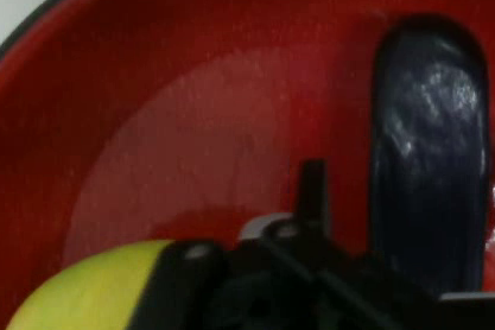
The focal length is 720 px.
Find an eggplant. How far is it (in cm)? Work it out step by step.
Position in the image: (430, 135)
Opposite edges: (371, 152), (489, 156)
Size in pixels = sqrt((489 - 371)^2 + (156 - 152)^2) = 118 px
Real size ≈ 3.3 cm
Distance = focal length * real size / size in pixels = 720 * 3.3 / 118 = 20.1 cm
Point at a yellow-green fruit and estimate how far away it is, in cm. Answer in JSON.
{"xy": [68, 318], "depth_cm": 17.2}
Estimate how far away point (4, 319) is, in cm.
22.7
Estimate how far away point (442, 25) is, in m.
0.201
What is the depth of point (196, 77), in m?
0.233
